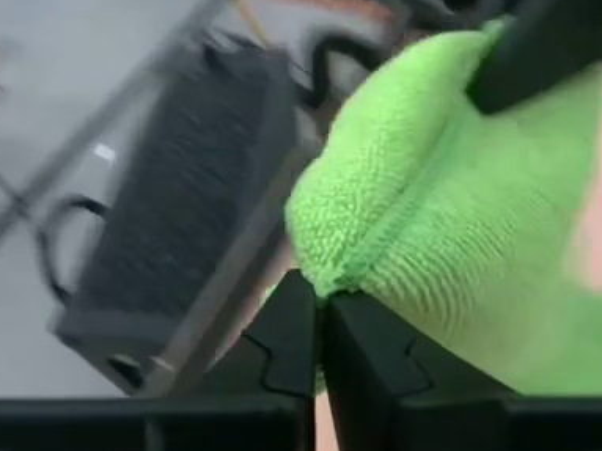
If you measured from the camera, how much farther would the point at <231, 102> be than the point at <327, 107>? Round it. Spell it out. Forty centimetres
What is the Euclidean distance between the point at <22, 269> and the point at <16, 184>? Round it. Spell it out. Thirty-five centimetres
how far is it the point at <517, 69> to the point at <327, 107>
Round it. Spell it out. Thirty-two centimetres
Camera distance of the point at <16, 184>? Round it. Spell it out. One hundred fifty-eight centimetres
